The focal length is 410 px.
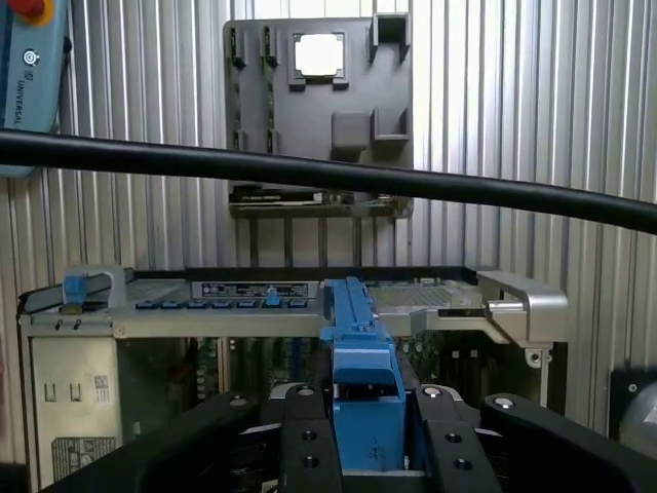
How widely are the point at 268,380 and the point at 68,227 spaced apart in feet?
0.960

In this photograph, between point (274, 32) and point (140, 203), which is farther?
point (140, 203)

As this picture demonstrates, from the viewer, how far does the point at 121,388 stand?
0.314 meters

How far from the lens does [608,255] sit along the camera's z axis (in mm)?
462

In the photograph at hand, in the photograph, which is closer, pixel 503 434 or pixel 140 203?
pixel 503 434

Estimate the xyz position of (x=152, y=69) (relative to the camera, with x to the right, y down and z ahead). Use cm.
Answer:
(-19.7, -20.3, 44.9)

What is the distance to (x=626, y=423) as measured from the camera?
46.1cm

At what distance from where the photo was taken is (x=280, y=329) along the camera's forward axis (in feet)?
0.984

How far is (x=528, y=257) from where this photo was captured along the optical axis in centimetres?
46.4

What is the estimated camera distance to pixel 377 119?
1.375ft

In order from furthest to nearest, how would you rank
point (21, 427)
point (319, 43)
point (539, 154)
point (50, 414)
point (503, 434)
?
1. point (21, 427)
2. point (539, 154)
3. point (319, 43)
4. point (50, 414)
5. point (503, 434)

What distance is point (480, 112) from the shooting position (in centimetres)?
45.2

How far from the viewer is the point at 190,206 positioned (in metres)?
0.462

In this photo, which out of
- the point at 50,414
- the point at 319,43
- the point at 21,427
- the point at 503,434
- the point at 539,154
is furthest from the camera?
the point at 21,427

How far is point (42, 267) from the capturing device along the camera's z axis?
0.470 m

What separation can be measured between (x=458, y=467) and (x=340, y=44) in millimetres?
436

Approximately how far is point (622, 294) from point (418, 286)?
257mm

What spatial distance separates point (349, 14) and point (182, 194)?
27.4cm

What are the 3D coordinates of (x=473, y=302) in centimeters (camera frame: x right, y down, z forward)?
(11.5, 4.1, 31.8)

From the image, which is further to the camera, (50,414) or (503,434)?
(50,414)

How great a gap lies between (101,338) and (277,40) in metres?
0.341

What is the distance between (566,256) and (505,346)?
15.7cm

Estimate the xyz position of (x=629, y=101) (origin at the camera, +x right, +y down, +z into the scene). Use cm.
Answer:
(34.0, -16.9, 45.0)
